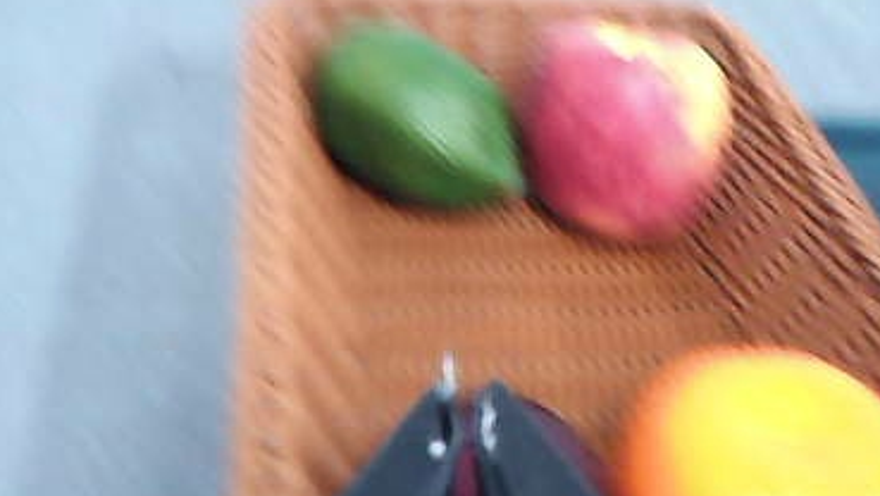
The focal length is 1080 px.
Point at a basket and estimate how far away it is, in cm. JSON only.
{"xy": [358, 284], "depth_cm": 36.2}
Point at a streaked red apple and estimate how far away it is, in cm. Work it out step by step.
Position in the image: (623, 106)
Endpoints: (519, 114), (724, 150)
Apparent size = √((724 - 519)² + (150 - 114)²) = 208 px
Physical size ≈ 7.3 cm
Depth = focal length · physical size / apparent size = 1080 · 7.3 / 208 = 37.9 cm
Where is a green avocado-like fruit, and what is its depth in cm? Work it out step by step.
Position in the image: (416, 122)
Endpoints: (317, 67), (523, 179)
Apparent size = √((523 - 317)² + (179 - 67)²) = 234 px
Physical size ≈ 8.3 cm
Depth = focal length · physical size / apparent size = 1080 · 8.3 / 234 = 38.3 cm
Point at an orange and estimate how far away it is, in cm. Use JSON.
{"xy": [783, 492], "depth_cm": 24.7}
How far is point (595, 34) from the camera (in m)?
0.39
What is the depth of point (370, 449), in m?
0.31
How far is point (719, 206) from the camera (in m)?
0.41
